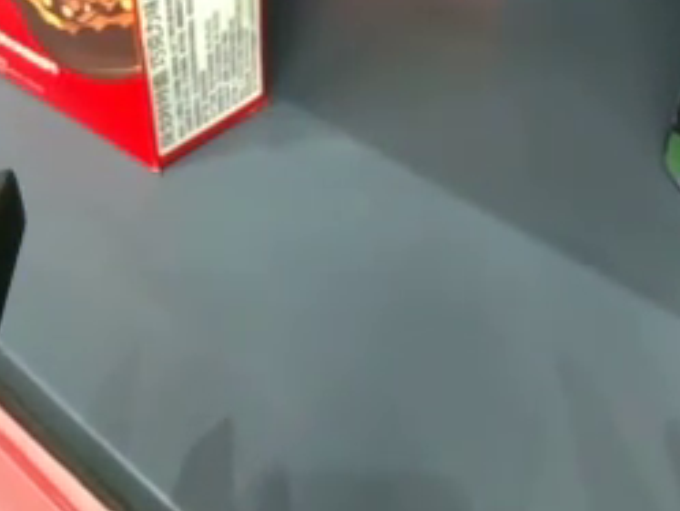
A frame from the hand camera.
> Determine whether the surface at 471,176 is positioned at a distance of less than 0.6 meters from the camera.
yep
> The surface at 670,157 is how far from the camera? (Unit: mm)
290 millimeters
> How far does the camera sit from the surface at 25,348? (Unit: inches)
9.3 inches
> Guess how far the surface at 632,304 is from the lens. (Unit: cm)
25.5 centimeters
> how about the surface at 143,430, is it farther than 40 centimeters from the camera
nope
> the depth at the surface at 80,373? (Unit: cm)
23.2 centimeters
